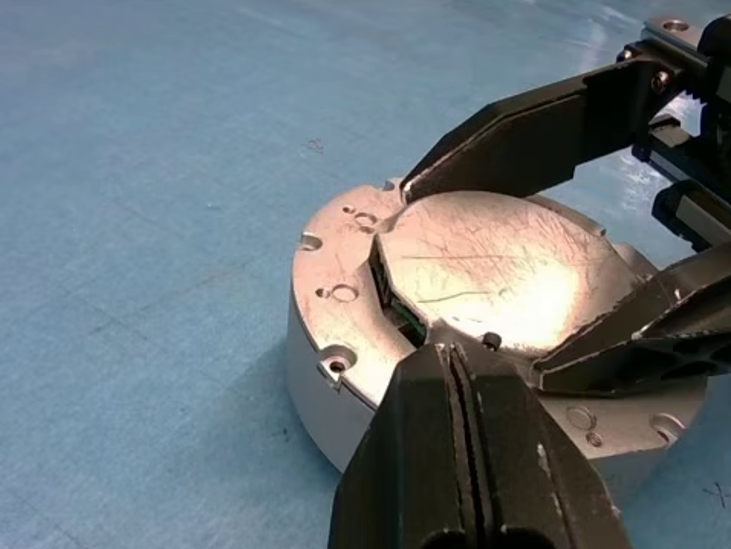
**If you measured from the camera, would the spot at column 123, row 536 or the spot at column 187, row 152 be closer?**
The spot at column 123, row 536.

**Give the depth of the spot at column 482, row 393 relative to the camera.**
7.6cm.

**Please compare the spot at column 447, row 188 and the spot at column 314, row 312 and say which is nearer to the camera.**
The spot at column 314, row 312.

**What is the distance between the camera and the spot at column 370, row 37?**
37.6cm.

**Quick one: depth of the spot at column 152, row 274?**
17.2cm.

